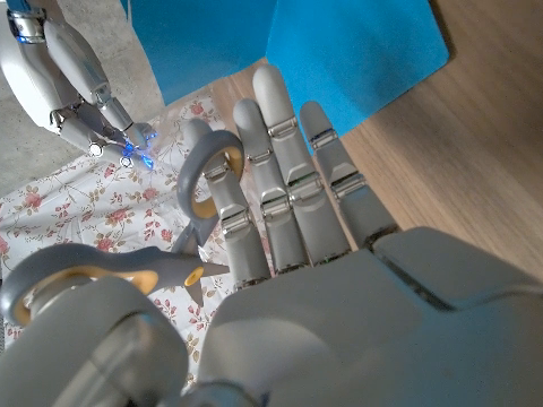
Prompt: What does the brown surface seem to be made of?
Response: It seems to be made of wood or a wood-look laminate.

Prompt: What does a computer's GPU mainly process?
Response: Graphics and parallel calculations

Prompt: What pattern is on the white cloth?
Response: Floral

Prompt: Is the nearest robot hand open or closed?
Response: Mostly open, fingers extended

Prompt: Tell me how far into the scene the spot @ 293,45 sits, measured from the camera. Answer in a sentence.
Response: The distance from the camera to the spot @ 293,45 comes out to 10.2 inches.

